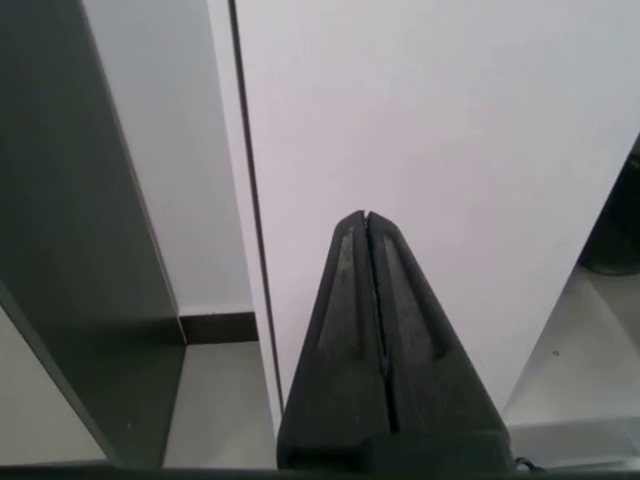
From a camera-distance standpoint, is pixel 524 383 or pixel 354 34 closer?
pixel 354 34

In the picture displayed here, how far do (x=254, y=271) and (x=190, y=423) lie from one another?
0.44 meters

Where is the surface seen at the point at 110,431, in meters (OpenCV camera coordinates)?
(-0.209, 0.190, 0.441)

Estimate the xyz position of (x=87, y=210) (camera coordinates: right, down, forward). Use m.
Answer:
(-0.214, -0.028, 0.411)

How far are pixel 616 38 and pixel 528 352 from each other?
27.0 cm

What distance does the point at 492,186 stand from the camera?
27.2 centimetres

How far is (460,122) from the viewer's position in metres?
0.24

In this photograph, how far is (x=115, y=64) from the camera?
0.46m

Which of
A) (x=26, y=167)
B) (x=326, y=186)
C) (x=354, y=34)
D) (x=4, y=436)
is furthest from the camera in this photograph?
(x=4, y=436)

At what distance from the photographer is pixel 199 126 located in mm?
500

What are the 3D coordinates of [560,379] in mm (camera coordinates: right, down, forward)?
(292, 169, 526)

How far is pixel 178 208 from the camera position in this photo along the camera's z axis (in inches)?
22.36

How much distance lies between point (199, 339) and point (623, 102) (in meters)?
0.64

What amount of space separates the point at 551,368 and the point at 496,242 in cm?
32.5

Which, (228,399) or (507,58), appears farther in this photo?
(228,399)

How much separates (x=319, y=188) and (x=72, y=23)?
30.7 cm

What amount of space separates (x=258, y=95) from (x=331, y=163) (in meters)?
0.06

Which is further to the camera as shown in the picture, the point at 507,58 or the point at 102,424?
the point at 102,424

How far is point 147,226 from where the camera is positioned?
0.57 m

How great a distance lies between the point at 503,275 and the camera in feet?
1.07

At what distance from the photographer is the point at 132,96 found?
0.48m

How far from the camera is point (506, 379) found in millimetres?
419

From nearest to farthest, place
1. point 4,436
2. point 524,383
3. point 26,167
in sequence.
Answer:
point 26,167, point 4,436, point 524,383
